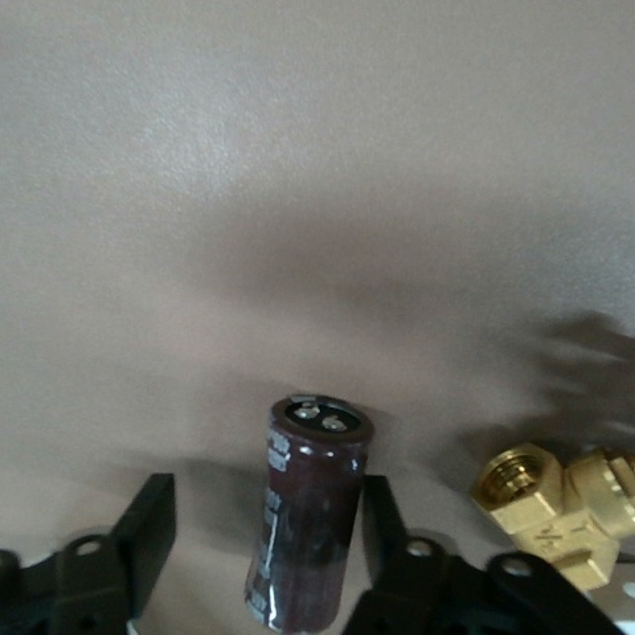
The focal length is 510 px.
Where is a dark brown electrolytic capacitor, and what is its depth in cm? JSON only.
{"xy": [308, 515], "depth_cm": 13.4}
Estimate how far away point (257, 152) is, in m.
0.14
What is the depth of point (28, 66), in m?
0.14
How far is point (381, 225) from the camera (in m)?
0.14
